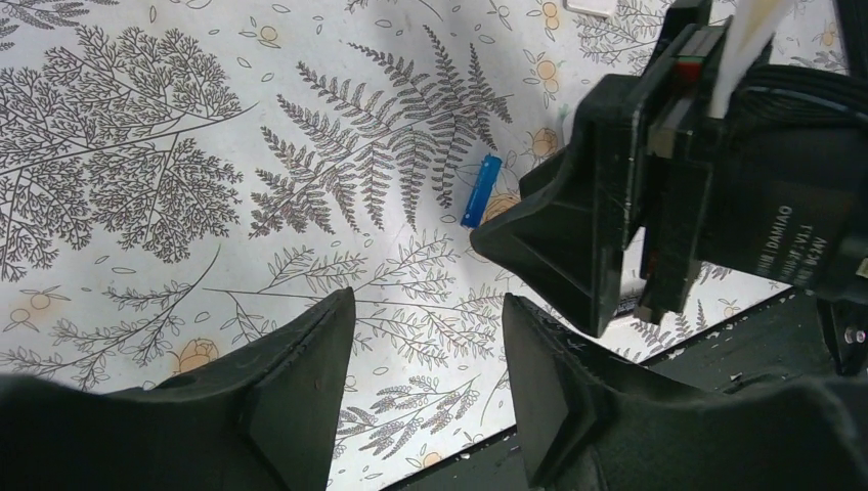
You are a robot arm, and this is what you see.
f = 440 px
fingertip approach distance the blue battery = 10.4 centimetres
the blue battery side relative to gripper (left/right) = right
